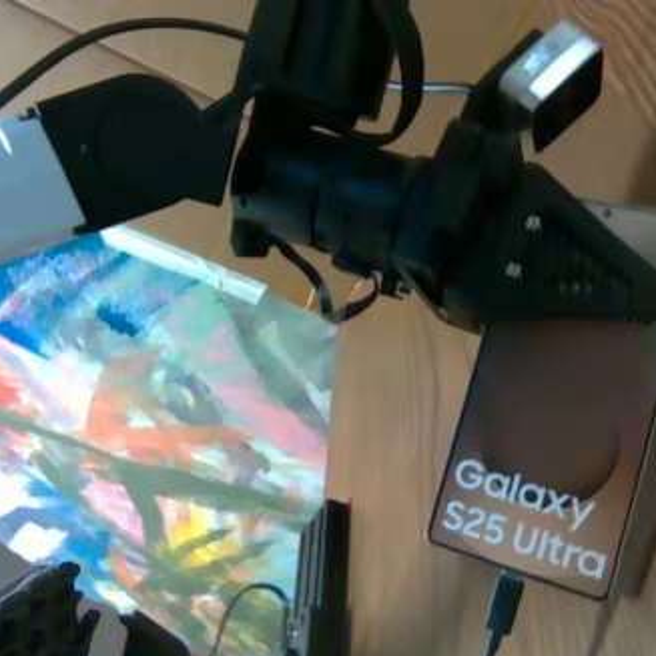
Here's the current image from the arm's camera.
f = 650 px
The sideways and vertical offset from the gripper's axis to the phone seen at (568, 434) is 8cm right and 7cm down.
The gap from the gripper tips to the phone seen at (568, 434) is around 19cm.
